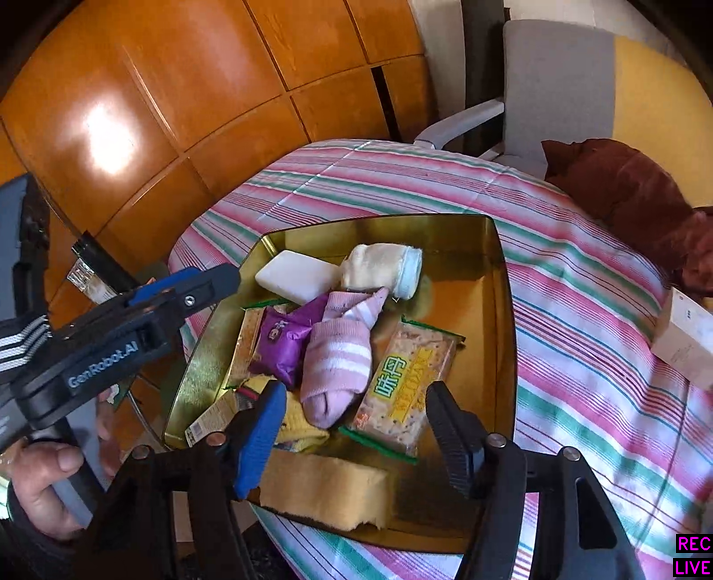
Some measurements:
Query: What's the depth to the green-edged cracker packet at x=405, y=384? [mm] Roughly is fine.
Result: 189
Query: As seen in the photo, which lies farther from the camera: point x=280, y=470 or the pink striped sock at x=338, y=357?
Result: pink striped sock at x=338, y=357
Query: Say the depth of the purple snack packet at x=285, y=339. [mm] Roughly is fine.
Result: 223
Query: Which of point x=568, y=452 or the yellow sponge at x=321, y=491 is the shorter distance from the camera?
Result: point x=568, y=452
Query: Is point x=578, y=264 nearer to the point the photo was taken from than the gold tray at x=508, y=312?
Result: No
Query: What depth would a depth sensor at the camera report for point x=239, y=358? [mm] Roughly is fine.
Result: 259
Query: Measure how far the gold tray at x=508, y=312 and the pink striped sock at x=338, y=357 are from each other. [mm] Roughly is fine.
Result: 128
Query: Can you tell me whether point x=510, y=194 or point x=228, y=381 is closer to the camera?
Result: point x=228, y=381
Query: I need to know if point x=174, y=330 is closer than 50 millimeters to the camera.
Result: No
